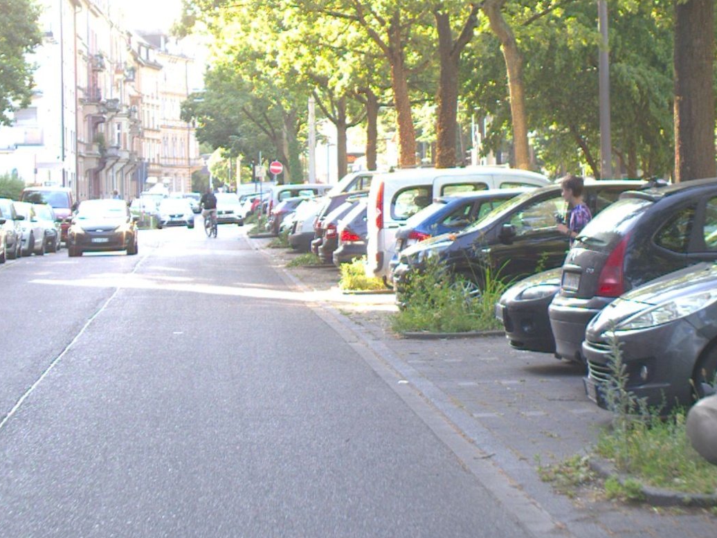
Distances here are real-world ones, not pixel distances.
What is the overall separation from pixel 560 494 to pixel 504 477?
832 millimetres

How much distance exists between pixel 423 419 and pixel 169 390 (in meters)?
2.95

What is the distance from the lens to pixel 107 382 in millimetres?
18952

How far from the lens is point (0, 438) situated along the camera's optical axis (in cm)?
1478

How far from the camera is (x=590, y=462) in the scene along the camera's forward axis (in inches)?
512

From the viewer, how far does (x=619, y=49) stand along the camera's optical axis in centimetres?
6308

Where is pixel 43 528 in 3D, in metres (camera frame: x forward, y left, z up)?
(10.84, 1.44, -1.18)

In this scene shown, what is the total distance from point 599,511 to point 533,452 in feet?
8.34

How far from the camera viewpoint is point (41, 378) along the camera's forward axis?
19.6m

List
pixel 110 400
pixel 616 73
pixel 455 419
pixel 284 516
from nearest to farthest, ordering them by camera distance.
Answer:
pixel 284 516 < pixel 455 419 < pixel 110 400 < pixel 616 73

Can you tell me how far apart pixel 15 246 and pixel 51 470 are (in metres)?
39.1

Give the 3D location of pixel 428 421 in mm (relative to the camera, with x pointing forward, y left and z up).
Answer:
(15896, -468, -1008)

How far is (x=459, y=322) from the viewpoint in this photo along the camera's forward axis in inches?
944

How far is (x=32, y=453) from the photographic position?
1387 cm

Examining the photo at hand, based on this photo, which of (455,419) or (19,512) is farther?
(455,419)

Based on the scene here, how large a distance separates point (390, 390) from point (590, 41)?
41613 millimetres

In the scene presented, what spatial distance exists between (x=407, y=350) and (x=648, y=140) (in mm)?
41589

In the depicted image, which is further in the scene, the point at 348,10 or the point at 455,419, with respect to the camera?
the point at 348,10

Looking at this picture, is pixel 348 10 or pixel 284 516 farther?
pixel 348 10

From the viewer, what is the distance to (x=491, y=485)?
12.5 meters

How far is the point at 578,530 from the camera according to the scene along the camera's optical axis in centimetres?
1076

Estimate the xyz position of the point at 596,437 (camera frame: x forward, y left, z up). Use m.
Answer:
(14.45, -1.43, -1.02)

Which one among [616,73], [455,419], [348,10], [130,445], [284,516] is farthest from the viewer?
[616,73]
